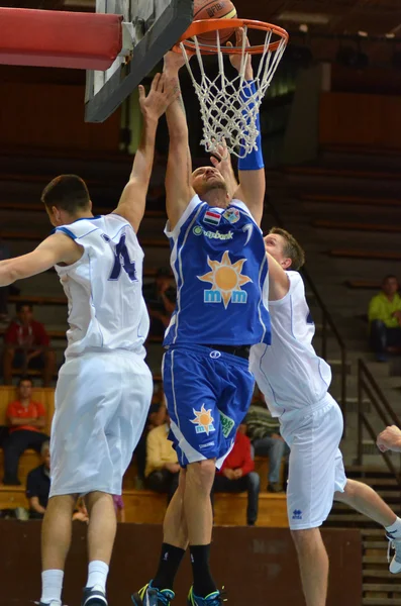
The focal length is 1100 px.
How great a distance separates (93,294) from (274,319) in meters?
1.43

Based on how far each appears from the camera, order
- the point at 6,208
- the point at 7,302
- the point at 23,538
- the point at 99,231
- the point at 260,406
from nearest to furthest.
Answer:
1. the point at 99,231
2. the point at 23,538
3. the point at 260,406
4. the point at 7,302
5. the point at 6,208

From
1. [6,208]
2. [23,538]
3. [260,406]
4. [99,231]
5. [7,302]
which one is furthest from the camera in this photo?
[6,208]

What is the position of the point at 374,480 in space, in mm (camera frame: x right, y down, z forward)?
(2205, 2250, 13930)

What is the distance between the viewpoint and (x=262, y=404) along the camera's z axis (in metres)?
14.0

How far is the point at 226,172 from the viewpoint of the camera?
712 cm

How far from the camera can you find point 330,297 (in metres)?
18.9

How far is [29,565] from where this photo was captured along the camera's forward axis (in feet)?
27.0

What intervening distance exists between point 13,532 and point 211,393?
2777mm

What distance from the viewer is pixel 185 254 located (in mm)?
6523

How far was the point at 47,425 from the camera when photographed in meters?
13.0

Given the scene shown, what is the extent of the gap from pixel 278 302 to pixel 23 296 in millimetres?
10529

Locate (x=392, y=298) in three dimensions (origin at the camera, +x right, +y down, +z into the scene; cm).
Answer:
(303, -7, 1734)

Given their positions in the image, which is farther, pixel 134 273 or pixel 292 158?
pixel 292 158

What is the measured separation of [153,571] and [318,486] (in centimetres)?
198

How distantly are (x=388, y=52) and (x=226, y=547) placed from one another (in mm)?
16224

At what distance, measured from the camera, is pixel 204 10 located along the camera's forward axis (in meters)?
6.60

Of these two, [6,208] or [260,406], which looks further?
[6,208]

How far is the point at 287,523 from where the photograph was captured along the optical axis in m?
12.3

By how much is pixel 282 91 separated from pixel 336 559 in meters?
16.7

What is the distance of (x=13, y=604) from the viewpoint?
320 inches

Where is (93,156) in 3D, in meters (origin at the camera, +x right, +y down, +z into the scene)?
(-2.25, -3.09, 23.09)

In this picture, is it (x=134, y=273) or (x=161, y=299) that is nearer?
(x=134, y=273)
